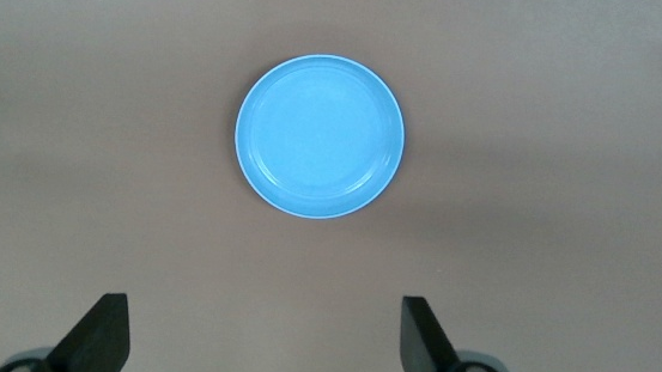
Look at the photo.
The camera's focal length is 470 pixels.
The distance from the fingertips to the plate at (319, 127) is 16 inches.
